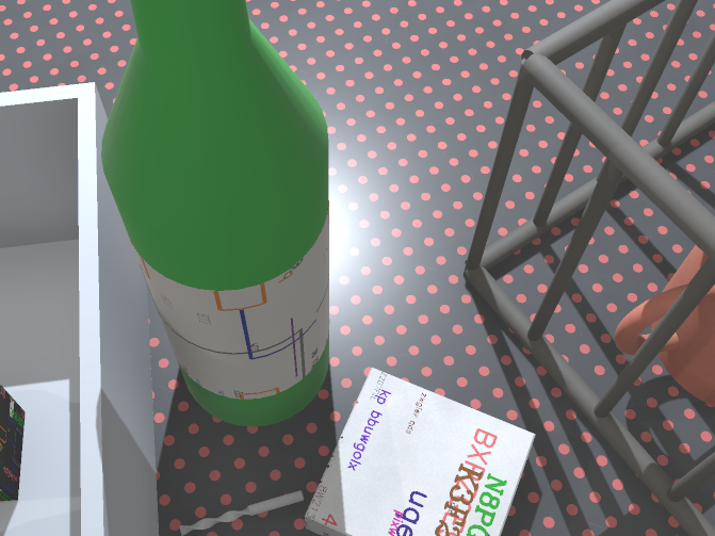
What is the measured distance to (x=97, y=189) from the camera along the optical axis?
0.372m

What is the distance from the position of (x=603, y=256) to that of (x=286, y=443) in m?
0.199

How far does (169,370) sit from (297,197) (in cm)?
20.2

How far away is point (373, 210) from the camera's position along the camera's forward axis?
0.510 meters

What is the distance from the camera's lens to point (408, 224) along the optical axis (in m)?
0.506

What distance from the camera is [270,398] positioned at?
0.417 m

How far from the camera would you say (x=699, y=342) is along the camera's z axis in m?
0.432

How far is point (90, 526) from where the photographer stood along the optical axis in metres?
0.306

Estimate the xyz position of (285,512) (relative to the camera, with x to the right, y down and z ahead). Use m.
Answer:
(-0.034, 0.115, 0.430)

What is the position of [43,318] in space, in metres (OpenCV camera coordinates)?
(-0.165, 0.026, 0.470)

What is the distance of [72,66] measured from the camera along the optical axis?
1.816 ft

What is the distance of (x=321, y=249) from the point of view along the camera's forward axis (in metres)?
0.340

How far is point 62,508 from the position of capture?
424 mm

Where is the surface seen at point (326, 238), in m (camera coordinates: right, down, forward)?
(-0.012, -0.011, 0.344)

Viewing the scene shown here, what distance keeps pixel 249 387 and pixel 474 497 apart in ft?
0.366

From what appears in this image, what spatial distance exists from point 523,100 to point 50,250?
27.2cm
